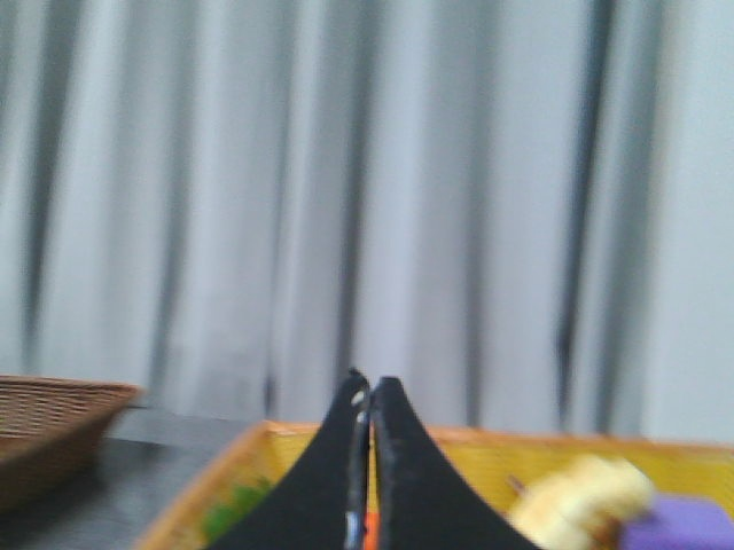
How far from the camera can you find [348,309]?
2.245 ft

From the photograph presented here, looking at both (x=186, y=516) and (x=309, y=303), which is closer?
(x=186, y=516)

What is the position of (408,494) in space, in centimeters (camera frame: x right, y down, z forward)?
(0.5, 3.0, 7.2)

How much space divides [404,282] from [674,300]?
0.959ft

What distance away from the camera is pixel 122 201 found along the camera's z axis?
719 millimetres

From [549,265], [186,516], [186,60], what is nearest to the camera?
[186,516]

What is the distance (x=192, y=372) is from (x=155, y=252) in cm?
16.2

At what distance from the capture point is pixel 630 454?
1.464ft

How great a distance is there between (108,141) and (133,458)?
0.39 meters

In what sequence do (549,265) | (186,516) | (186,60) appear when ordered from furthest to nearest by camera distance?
1. (186,60)
2. (549,265)
3. (186,516)

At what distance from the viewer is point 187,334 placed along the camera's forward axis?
685mm

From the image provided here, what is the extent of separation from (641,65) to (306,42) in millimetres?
374

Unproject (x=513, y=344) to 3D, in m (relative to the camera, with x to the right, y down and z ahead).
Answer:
(0.162, 0.093, 0.641)

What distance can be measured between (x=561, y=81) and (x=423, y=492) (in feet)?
2.11

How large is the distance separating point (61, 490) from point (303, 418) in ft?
0.89

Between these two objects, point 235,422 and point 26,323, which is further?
point 26,323

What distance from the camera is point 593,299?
0.62 meters

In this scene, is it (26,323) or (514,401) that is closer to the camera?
(514,401)

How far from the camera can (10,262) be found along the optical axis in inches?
29.12

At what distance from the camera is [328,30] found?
0.65 m

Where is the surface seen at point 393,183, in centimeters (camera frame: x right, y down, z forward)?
(2.6, -9.3, 66.0)

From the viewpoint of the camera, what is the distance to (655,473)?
439 millimetres

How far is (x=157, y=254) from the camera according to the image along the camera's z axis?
0.72 meters
